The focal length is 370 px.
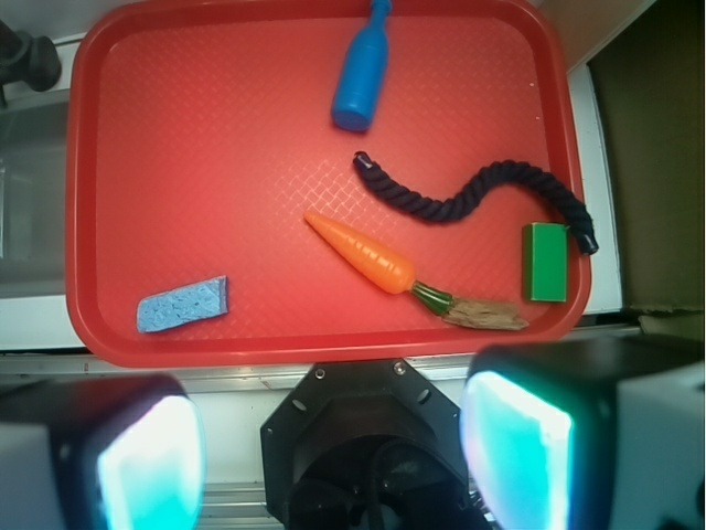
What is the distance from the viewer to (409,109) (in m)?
0.300

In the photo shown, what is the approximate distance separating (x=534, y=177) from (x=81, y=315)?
371 mm

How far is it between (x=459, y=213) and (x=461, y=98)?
0.102 metres

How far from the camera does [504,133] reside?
299 mm

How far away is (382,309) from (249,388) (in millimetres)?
121

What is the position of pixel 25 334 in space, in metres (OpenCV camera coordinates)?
(-0.267, 0.055, 0.293)

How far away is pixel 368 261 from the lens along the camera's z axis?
0.277 m

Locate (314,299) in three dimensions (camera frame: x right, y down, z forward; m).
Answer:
(-0.016, 0.023, 0.287)

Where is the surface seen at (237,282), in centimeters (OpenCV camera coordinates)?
(-7.7, 0.9, 28.8)

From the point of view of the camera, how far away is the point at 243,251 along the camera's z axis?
0.290m

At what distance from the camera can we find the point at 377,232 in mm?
292

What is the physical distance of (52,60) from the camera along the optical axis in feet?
0.960

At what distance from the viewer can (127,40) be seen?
299mm

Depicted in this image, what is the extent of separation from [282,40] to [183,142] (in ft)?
0.400

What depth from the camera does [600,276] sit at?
29.8 cm

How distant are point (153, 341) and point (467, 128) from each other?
0.308 m

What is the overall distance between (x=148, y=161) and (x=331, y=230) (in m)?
0.163

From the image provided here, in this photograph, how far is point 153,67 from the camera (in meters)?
0.299
